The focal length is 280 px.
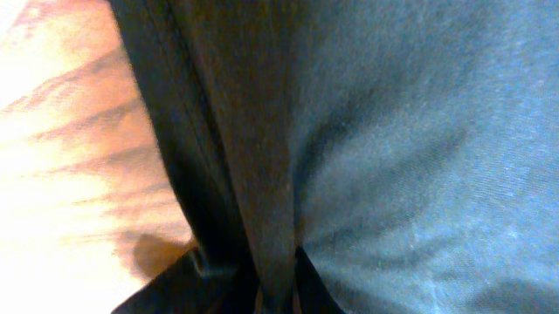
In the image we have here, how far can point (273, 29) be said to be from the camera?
0.234ft

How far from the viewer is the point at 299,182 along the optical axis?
90 mm

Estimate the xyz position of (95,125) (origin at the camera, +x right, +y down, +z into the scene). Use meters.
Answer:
(-0.053, -0.009, 0.081)

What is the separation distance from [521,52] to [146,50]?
0.100 m

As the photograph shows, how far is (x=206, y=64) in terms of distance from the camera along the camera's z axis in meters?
0.074

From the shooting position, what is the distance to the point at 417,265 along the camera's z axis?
4.30 inches

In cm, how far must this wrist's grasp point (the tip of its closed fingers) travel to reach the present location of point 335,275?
2.9

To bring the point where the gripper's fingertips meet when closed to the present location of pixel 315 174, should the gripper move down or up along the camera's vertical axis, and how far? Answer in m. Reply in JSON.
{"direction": "up", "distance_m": 0.028}

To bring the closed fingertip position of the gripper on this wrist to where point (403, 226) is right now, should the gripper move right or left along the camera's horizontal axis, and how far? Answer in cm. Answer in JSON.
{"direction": "right", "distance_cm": 4.5}

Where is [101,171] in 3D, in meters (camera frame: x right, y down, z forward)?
(-0.056, 0.004, 0.088)

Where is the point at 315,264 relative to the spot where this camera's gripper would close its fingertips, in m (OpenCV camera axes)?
(0.014, 0.007, 0.012)

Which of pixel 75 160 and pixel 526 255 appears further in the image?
pixel 526 255

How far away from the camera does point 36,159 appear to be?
0.280 feet

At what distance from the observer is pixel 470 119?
0.277 ft

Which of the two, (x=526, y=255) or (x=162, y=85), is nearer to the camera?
(x=162, y=85)

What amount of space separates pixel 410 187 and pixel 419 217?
0.044 feet

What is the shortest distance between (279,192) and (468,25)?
69 millimetres

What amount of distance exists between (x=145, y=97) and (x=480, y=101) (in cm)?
9.6

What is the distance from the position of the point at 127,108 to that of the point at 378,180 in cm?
7.9

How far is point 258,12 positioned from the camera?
7.0 centimetres

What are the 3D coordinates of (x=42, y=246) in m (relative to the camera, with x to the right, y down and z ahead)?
(-0.085, 0.032, 0.100)

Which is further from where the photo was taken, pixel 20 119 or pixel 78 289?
pixel 78 289

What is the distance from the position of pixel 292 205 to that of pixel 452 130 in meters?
0.054

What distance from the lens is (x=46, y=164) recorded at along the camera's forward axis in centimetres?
8.6

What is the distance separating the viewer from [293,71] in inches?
3.00
